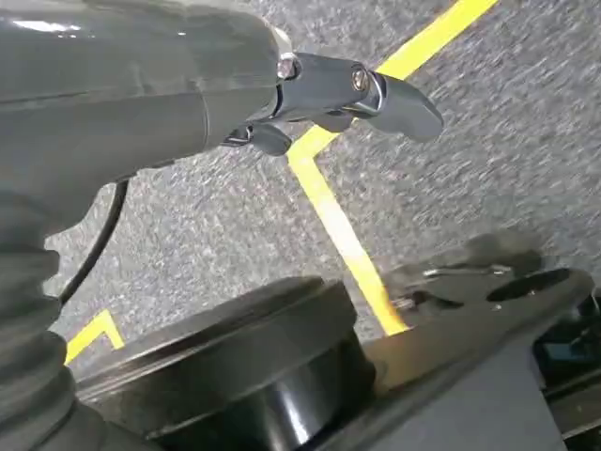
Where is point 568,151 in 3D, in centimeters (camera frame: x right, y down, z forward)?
(35.4, -9.8, 49.5)

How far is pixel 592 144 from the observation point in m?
0.48

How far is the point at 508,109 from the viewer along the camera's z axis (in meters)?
0.53

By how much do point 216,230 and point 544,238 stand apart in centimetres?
58.4

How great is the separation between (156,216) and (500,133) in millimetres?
700

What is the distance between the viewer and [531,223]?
0.53 metres

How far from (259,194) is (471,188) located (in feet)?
1.24

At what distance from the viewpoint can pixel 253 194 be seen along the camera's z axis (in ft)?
2.52

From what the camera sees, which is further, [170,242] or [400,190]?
[170,242]

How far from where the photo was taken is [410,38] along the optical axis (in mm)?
583

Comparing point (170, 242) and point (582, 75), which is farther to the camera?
point (170, 242)

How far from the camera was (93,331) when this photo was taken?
1067 mm

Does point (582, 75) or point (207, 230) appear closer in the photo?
point (582, 75)

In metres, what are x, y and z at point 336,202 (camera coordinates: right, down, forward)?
(0.062, -0.039, 0.680)

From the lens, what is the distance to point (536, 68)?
1.648 feet

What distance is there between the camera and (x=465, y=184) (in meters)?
0.57

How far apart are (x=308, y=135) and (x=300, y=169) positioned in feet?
0.20

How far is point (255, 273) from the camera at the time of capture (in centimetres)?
78.7

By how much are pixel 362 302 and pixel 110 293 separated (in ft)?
2.16

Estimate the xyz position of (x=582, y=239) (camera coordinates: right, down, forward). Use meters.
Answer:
(0.377, 0.018, 0.499)

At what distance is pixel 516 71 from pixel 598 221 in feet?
0.75
